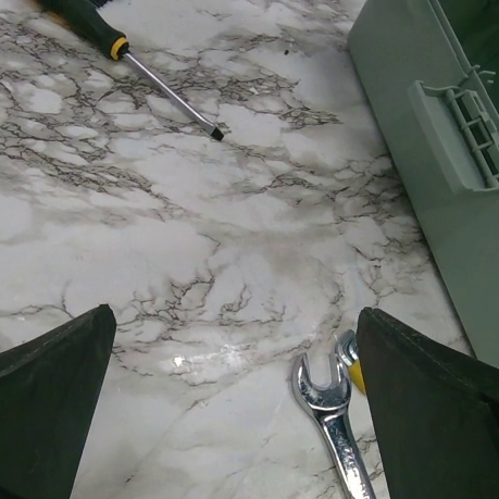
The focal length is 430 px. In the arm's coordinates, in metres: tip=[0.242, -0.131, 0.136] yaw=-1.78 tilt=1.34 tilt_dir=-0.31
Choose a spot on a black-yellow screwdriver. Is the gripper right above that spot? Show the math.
Black-yellow screwdriver: at (105, 37)
Where the gripper would land: (161, 381)
Error right in the picture: about -0.069 m
Error up in the picture: about 0.239 m
Picture right, in the arm's axes = (cos(yaw), sin(yaw)) = (cos(-1.78), sin(-1.78)) = (-0.208, -0.978)
Picture up, in the arm's axes = (-sin(yaw), cos(yaw)) = (0.978, -0.208)
Move = error right * picture right + error up * picture up = -0.069 * (-0.208, -0.978) + 0.239 * (0.978, -0.208) = (0.248, 0.018) m
Target = tip + move = (0.242, -0.131) + (0.248, 0.018) = (0.490, -0.113) m
Length of the move = sqrt(0.248^2 + 0.018^2) = 0.249 m
Lined up (within 0.02 m)? 0.249 >= 0.02, so no
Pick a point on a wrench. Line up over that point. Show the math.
Wrench: at (325, 404)
Where the gripper would land: (161, 381)
Error right in the picture: about 0.106 m
Error up in the picture: about -0.010 m
Picture right, in the arm's axes = (cos(yaw), sin(yaw)) = (cos(-1.78), sin(-1.78)) = (-0.208, -0.978)
Picture up, in the arm's axes = (-sin(yaw), cos(yaw)) = (0.978, -0.208)
Move = error right * picture right + error up * picture up = 0.106 * (-0.208, -0.978) + (-0.010) * (0.978, -0.208) = (-0.032, -0.102) m
Target = tip + move = (0.242, -0.131) + (-0.032, -0.102) = (0.210, -0.233) m
Length of the move = sqrt((-0.032)^2 + (-0.102)^2) = 0.107 m
Lined up already (within 0.02 m)? 0.107 >= 0.02, so no
